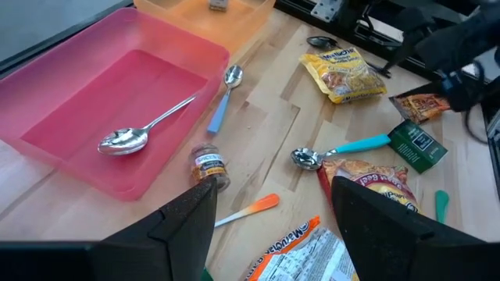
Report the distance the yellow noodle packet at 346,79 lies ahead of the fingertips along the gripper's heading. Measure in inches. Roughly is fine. about 15 in
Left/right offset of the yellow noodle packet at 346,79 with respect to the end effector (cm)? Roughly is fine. right 16 cm
